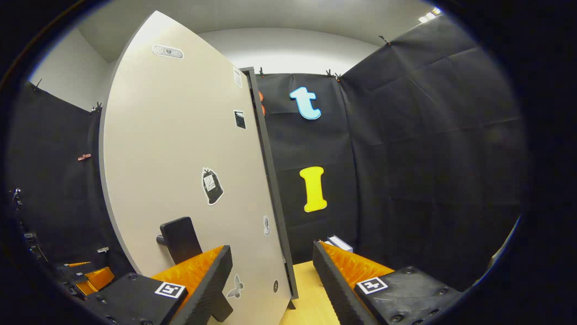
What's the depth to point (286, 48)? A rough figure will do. 115 cm
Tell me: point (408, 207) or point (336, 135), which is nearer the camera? point (408, 207)
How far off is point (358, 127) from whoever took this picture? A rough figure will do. 102 cm
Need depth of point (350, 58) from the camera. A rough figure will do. 130 cm
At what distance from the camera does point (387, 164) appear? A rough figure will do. 84 cm
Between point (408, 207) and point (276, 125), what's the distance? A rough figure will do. 88 cm
